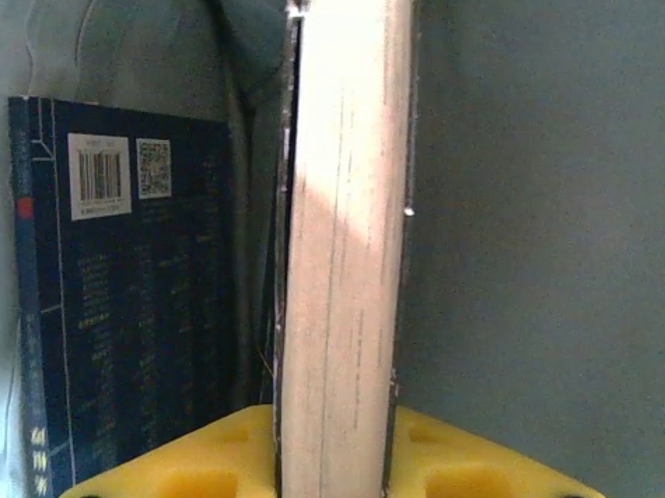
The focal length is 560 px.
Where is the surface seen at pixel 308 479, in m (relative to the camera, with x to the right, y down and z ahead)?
(-0.003, 0.026, 0.063)

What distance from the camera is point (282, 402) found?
64 millimetres

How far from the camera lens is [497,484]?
0.07 m

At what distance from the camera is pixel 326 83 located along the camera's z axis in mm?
62

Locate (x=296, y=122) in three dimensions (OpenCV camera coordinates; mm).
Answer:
(-4, -14, 62)

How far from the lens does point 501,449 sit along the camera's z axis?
0.248ft

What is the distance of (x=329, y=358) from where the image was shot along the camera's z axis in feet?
0.21

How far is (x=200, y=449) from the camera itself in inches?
2.96

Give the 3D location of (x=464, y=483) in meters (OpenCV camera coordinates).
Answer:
(0.017, 0.030, 0.073)

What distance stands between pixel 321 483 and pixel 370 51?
0.05 meters

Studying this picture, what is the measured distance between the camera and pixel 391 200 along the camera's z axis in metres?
0.06

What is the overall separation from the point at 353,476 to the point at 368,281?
22mm

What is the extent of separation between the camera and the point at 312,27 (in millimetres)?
61

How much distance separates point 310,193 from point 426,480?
0.129 ft

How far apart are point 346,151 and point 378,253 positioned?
12 millimetres

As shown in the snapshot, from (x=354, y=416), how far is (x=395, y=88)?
3.7 centimetres

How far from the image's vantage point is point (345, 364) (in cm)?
6.4

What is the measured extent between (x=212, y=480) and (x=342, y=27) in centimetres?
5.8
